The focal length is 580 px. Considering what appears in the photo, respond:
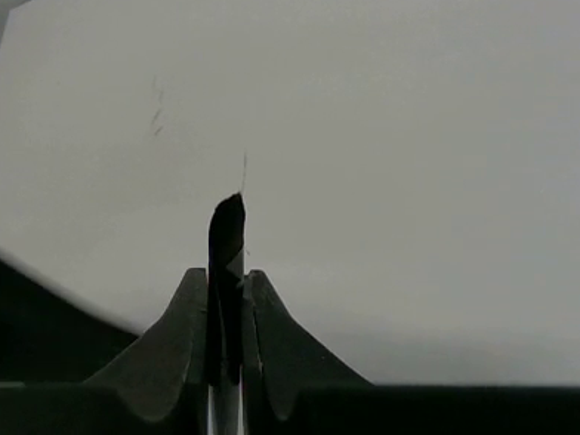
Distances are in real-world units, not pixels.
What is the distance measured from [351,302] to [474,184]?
0.106m

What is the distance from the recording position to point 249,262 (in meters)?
0.436

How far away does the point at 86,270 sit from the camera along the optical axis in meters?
0.536

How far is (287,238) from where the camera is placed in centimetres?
42.2

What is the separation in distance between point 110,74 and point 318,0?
25.4 centimetres

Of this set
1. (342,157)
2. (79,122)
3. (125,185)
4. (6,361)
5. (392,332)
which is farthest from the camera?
(79,122)

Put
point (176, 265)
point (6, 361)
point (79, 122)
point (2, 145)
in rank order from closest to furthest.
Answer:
point (6, 361) → point (176, 265) → point (79, 122) → point (2, 145)

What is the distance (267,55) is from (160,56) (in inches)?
5.36

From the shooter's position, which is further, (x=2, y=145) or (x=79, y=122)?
(x=2, y=145)

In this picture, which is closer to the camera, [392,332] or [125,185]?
[392,332]

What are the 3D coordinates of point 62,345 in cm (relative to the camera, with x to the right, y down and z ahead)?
(-7.4, 4.2, 18.4)

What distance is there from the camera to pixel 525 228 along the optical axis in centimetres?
33.7

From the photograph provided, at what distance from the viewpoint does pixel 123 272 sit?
0.506 metres

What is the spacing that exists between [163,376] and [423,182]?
12.48 inches

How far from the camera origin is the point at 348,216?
1.313ft

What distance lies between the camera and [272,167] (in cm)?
44.7

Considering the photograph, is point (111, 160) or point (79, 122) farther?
point (79, 122)

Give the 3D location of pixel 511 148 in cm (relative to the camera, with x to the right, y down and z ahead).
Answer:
(12.9, -4.1, 35.3)

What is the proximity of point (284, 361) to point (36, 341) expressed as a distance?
0.407ft

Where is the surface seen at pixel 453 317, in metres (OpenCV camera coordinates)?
(0.093, 0.057, 0.345)

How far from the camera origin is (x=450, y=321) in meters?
0.346

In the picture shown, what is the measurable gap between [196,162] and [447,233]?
22.8cm

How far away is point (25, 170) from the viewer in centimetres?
64.4
